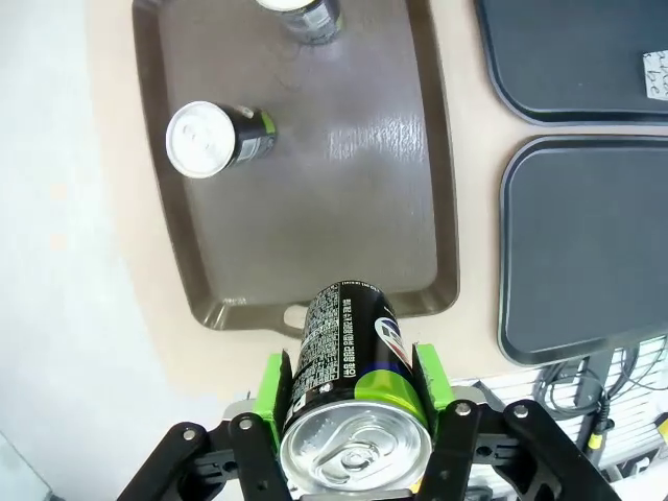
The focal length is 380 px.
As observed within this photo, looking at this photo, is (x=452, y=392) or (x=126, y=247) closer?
(x=452, y=392)

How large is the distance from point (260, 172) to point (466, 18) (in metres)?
0.25

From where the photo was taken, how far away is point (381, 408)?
0.10 m

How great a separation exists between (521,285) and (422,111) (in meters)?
0.22

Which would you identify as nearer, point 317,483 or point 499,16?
point 317,483

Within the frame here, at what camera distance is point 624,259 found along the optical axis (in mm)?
365

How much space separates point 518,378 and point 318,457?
62.9 centimetres

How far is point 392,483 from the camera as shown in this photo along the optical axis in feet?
0.36

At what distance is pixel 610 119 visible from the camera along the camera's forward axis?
0.31m

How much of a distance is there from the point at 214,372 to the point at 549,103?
1.641 ft

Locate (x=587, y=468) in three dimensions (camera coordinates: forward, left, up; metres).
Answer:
(0.069, -0.060, -0.048)

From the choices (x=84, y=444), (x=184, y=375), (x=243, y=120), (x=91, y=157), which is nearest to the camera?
(x=243, y=120)

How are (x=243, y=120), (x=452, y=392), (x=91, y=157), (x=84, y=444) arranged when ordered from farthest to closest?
(x=84, y=444), (x=91, y=157), (x=243, y=120), (x=452, y=392)

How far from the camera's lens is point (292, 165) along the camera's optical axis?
0.35 m

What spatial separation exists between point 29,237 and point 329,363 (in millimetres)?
530

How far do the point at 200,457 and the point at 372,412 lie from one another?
5.0 cm

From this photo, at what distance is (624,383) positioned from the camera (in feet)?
2.03

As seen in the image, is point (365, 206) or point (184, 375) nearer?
point (365, 206)

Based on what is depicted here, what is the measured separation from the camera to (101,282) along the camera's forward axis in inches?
16.61

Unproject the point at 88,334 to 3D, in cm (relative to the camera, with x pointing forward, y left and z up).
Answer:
(45.9, 37.0, -9.4)

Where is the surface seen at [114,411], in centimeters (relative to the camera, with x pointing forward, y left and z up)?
(52.3, 38.2, -23.9)

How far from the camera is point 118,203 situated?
378 mm

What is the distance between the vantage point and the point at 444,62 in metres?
0.31
